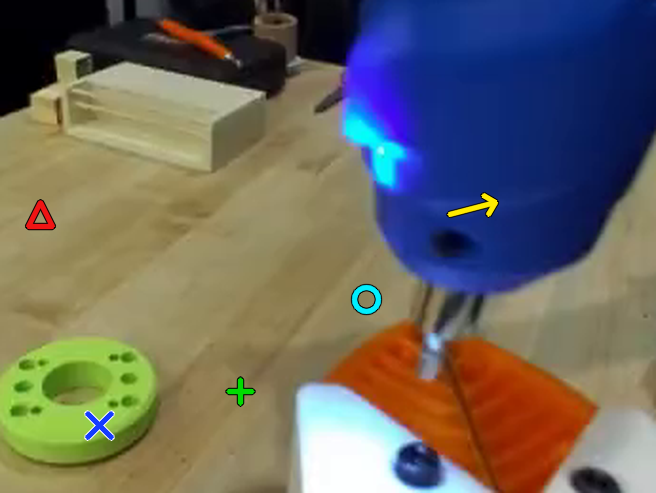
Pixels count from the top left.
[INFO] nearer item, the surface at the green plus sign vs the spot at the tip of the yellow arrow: spot at the tip of the yellow arrow
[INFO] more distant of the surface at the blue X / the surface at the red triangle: surface at the red triangle
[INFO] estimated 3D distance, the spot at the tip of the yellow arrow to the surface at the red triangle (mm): 552
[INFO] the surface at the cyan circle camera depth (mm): 512
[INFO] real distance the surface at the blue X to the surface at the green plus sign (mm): 92
